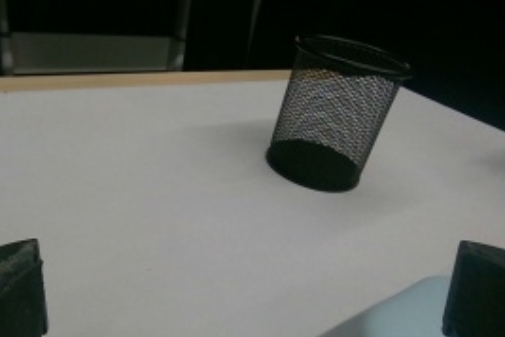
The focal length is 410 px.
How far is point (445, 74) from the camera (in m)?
1.127
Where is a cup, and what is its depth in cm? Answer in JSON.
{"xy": [348, 74], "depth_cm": 27.8}
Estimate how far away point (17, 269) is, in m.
0.075
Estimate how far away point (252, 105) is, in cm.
46.0
